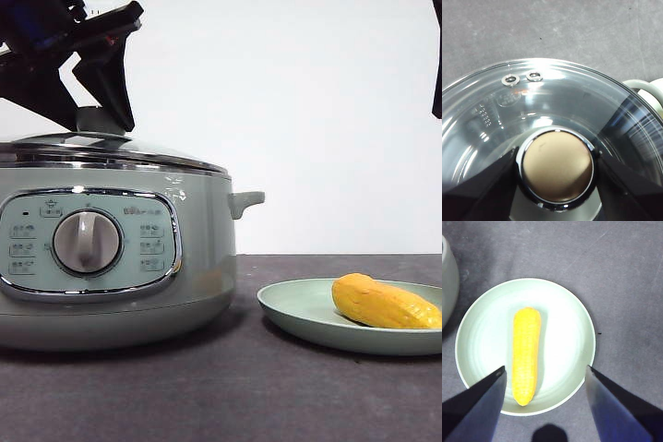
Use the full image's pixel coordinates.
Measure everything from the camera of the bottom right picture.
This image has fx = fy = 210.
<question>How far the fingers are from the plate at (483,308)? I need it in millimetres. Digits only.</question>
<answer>218</answer>
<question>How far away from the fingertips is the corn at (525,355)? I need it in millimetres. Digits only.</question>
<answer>142</answer>
